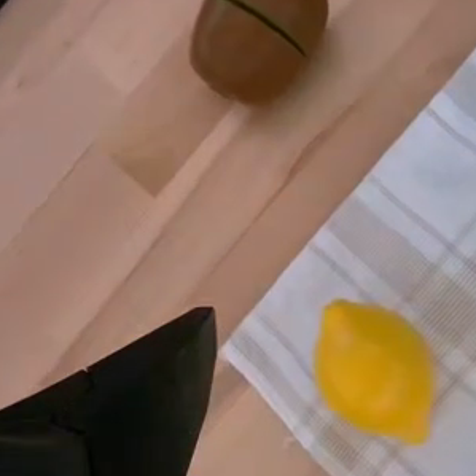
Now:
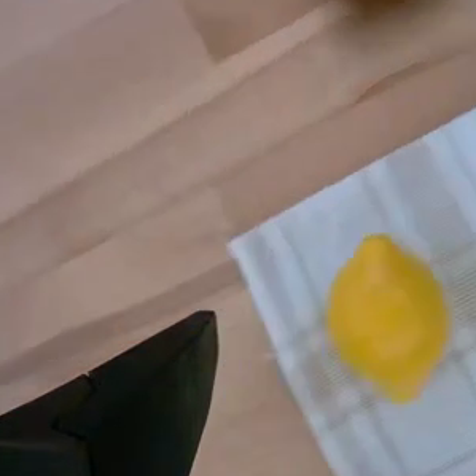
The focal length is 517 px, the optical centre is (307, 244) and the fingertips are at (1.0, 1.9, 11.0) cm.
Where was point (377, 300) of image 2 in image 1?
[353, 362]
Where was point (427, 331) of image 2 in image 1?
[411, 372]
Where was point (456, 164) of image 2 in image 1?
[391, 206]
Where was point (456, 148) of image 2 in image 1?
[385, 191]
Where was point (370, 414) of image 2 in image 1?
[400, 463]
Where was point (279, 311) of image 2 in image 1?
[283, 397]
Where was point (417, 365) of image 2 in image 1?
[417, 406]
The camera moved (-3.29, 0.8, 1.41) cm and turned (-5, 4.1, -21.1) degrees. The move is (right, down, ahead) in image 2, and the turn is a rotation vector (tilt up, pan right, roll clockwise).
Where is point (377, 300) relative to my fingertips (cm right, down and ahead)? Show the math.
Match in image 1: (353, 362)
Lens distortion: small
Without the rotation = (353, 362) rotated by (5, -4.1, 21.1) degrees = (280, 318)
Shift in x = 280 − 377 = -97 px
Pixels from centre = 280 − 307 = -27 px
Depth = (focal length × move right − pixels from centre × move ahead) ÷ shift = (517 × (-3.29) − (-27) × 1.41) ÷ (-97) = (-1700.93 − (-38.07)) ÷ (-97) = -1662.86 ÷ (-97) = 17.1 cm
Right of the camera = (x − centre x) × depth ÷ focal length = (377 − 307) × 17.1 ÷ 517 = 2.3 cm
Down from the camera = (y − centre y) × depth ÷ focal length = (300 − 244) × 17.1 ÷ 517 = 1.9 cm
From the fingertips = (right, down, depth) − fingertips = (2.3, 1.9, 17.1) − (1.0, 1.9, 11.0) = (1.3, 0.0, 6.1) cm
Is that point where the fingertips would close? no
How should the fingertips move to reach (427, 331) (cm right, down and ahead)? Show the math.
Match in image 1: (411, 372)
Lens distortion: small
Without the rotation = (411, 372) rotated by (5, -4.1, 21.1) degrees = (329, 346)
Shift in x = 329 − 427 = -98 px
Pixels from centre = 329 − 307 = 22 px
Depth = (focal length × move right − pixels from centre × move ahead) ÷ shift = (517 × (-3.29) − 22 × 1.41) ÷ (-98) = (-1700.93 − 31.02) ÷ (-98) = -1731.95 ÷ (-98) = 17.7 cm
Right of the camera = (x − centre x) × depth ÷ focal length = (427 − 307) × 17.7 ÷ 517 = 4.1 cm
Down from the camera = (y − centre y) × depth ÷ focal length = (331 − 244) × 17.7 ÷ 517 = 3.0 cm
From the fingertips = (right, down, depth) − fingertips = (4.1, 3.0, 17.7) − (1.0, 1.9, 11.0) = (3.1, 1.1, 6.7) cm
Is that point where the fingertips would close? no
